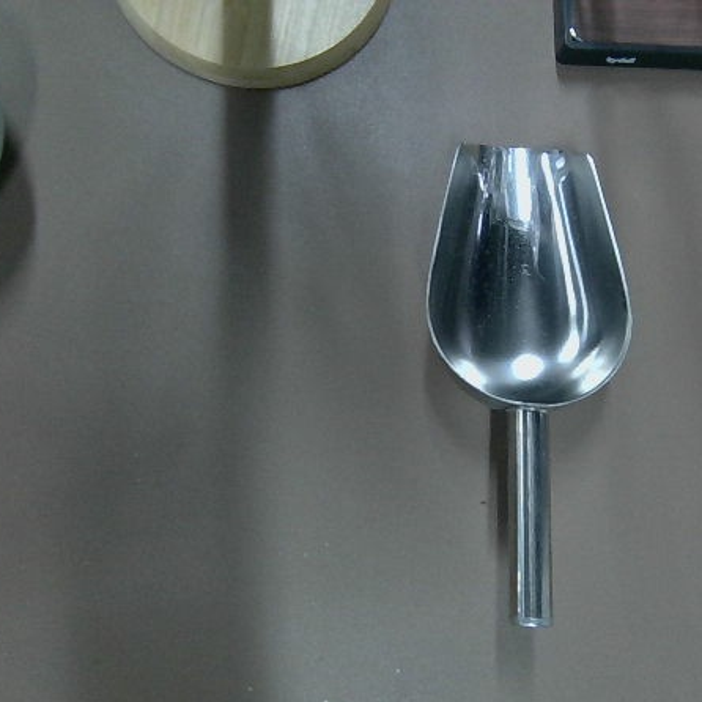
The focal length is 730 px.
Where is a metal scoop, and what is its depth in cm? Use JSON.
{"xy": [526, 295], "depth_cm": 35.5}
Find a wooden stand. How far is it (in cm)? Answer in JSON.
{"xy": [238, 43], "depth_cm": 36.9}
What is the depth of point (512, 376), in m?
0.34
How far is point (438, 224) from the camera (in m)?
0.38
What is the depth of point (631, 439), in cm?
37.9
